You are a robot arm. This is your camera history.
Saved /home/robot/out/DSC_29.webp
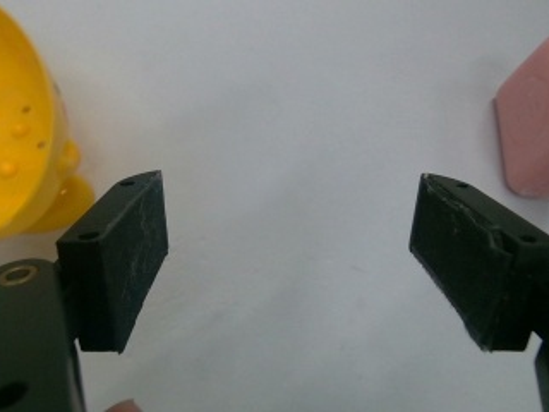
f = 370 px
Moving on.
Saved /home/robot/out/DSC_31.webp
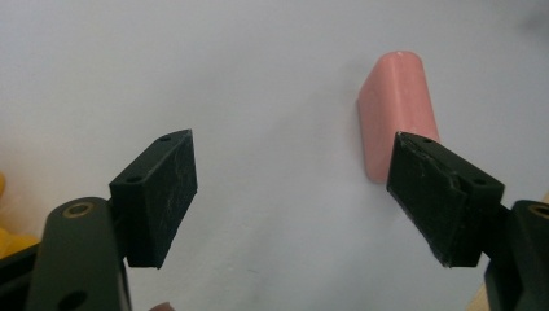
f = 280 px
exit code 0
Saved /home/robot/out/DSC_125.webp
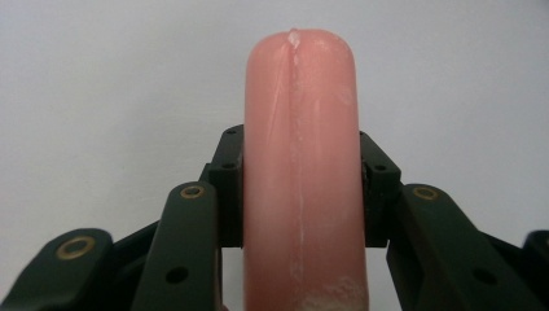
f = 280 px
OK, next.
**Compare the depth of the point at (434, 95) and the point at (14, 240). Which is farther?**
The point at (434, 95)

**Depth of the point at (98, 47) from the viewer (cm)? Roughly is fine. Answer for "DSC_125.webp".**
17 cm

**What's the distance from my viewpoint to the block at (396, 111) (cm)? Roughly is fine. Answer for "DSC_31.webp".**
17 cm

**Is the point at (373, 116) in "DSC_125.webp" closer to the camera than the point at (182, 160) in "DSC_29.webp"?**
Yes

